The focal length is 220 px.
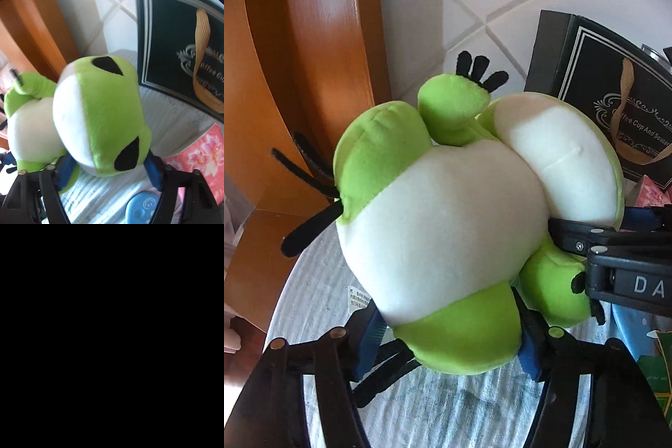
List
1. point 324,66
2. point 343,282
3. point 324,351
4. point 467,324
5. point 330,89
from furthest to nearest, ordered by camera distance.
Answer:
1. point 330,89
2. point 324,66
3. point 343,282
4. point 467,324
5. point 324,351

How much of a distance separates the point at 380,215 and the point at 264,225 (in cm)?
57.8

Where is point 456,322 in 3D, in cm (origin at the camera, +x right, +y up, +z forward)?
(0.4, -4.0, 8.2)

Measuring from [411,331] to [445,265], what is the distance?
0.034m

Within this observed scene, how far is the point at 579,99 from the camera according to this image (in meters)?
0.168

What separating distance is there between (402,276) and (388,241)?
0.015 metres

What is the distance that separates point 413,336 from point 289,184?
404 mm

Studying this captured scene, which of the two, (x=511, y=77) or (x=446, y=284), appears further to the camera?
(x=511, y=77)

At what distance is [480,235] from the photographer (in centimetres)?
8.7

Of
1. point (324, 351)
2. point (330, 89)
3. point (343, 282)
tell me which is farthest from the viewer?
point (330, 89)

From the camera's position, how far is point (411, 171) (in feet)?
0.282

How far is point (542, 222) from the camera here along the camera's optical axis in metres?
0.111

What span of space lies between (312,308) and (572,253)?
0.183 m

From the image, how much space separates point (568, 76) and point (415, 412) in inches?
12.06

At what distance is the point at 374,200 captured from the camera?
0.272 ft

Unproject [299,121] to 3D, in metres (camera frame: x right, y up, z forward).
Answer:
(-0.209, 0.149, 0.231)

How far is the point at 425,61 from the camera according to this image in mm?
273

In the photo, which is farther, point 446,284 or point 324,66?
point 324,66

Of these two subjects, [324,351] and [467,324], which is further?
[467,324]

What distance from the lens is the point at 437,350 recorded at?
3.13 inches

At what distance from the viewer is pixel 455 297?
0.085m

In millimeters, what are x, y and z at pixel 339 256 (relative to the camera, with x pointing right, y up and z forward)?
(-88, -26, 160)

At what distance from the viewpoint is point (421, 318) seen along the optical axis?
85mm
